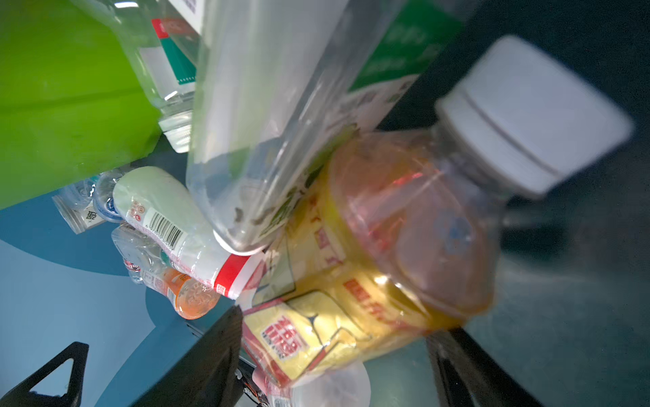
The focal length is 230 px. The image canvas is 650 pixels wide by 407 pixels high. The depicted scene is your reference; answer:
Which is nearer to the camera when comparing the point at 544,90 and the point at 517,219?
the point at 544,90

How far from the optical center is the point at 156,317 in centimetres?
64.3

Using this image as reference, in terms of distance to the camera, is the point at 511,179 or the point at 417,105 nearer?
the point at 511,179

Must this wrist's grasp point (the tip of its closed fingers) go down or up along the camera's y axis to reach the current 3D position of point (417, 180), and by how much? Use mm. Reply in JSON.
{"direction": "up", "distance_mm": 52}

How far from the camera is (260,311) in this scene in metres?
0.10

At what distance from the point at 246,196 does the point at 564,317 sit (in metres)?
0.13

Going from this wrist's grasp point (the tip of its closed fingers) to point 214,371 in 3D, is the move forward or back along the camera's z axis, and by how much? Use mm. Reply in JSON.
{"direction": "back", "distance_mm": 17}

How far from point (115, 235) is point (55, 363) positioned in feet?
0.46

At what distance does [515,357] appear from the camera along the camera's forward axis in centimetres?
11.3

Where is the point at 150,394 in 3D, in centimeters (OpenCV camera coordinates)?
(-4.5, 4.9, 5.8)

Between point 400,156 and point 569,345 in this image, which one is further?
point 569,345

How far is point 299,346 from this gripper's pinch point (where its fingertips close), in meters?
0.01

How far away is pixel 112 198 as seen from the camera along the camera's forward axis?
0.30 meters

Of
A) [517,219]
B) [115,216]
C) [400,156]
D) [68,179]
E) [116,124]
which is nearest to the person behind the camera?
[400,156]

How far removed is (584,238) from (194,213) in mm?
240

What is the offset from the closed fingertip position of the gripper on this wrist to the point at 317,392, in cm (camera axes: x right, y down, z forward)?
(-0.6, 7.6, 5.6)

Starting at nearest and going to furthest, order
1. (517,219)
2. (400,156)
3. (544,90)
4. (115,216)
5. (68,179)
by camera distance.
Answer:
(544,90) → (400,156) → (517,219) → (68,179) → (115,216)

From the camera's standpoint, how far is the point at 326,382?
0.15m

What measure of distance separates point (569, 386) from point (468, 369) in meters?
0.09

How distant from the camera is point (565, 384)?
10.4 centimetres

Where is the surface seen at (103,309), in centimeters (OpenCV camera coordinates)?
(-55.9, 28.7, 57.0)

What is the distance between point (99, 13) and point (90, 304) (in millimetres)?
732

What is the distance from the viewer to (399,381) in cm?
17.8

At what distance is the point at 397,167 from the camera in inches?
2.43

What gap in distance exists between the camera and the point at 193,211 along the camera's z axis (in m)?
0.20

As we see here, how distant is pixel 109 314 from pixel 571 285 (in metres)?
0.85

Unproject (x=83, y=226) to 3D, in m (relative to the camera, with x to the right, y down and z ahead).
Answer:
(-0.507, 0.078, 0.476)
